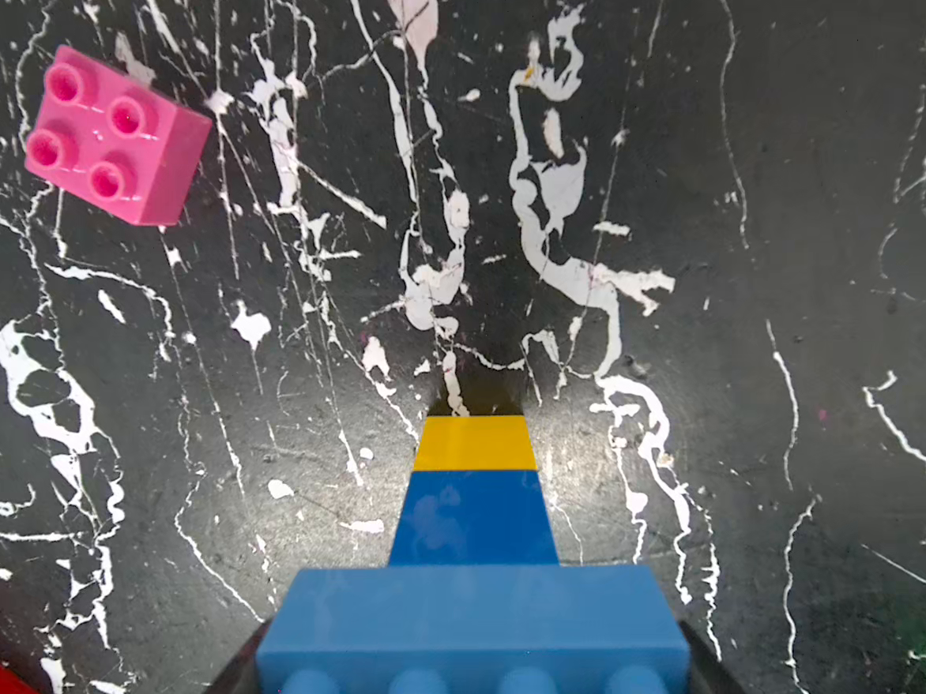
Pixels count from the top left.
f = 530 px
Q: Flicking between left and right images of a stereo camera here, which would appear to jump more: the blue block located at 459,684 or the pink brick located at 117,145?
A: the blue block
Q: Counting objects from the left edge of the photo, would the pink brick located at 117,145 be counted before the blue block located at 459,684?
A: yes
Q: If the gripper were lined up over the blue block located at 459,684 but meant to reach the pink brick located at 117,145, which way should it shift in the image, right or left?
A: left
